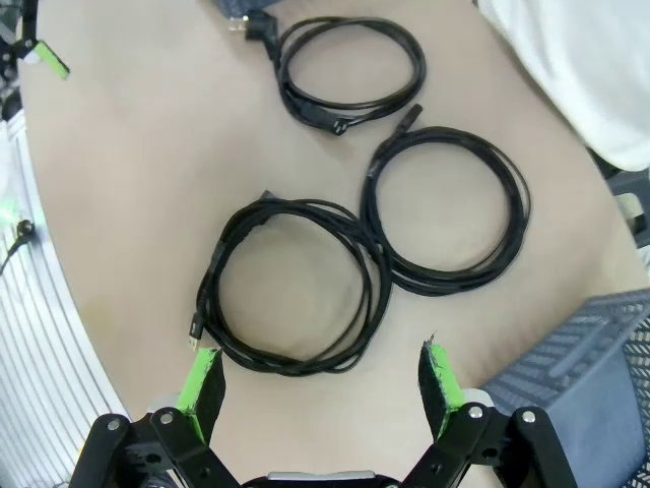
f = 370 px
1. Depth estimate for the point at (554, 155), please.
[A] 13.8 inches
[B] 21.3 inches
A
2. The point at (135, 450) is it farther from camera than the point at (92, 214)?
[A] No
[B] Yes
A
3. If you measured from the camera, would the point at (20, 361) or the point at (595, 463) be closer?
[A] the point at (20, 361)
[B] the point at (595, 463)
B
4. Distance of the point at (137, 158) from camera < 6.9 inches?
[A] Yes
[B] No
B
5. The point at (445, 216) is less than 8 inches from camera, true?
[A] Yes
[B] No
B
